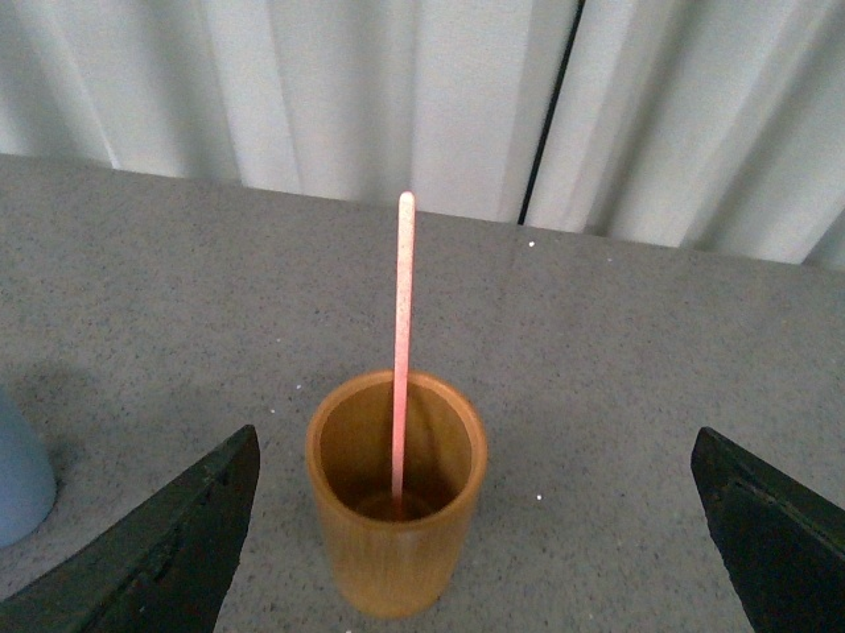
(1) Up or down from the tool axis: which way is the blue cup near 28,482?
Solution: Down.
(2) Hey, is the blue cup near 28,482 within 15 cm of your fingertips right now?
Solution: No.
